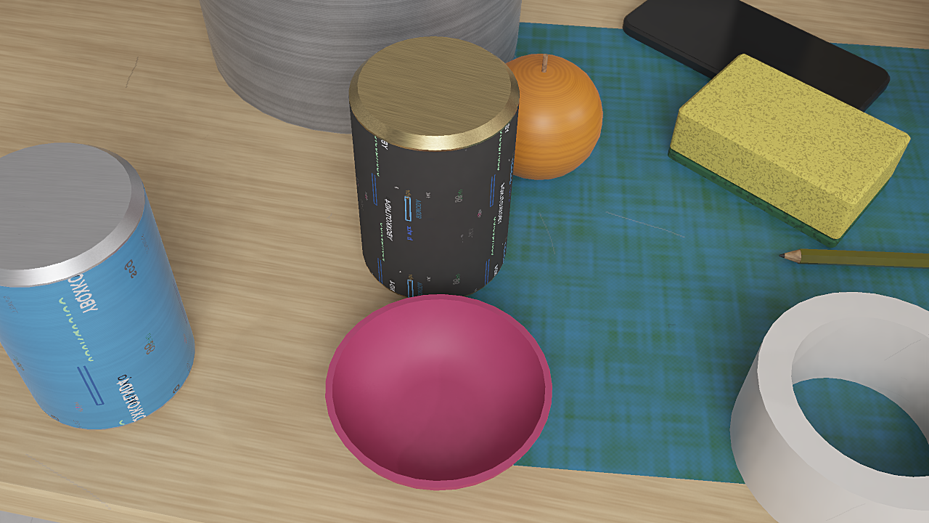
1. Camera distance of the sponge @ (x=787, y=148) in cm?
approximately 49.8 cm
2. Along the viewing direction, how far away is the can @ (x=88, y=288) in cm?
approximately 35.3 cm
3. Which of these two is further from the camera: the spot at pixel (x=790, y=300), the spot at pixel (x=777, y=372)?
the spot at pixel (x=790, y=300)
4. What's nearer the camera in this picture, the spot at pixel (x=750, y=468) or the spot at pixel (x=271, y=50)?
the spot at pixel (x=750, y=468)
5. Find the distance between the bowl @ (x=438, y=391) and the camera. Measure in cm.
approximately 43.6 cm
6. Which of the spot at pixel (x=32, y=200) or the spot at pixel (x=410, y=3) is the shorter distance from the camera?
the spot at pixel (x=32, y=200)
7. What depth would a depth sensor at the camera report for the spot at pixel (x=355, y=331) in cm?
approximately 42.6 cm
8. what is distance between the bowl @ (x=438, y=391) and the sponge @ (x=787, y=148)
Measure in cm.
approximately 22.4 cm
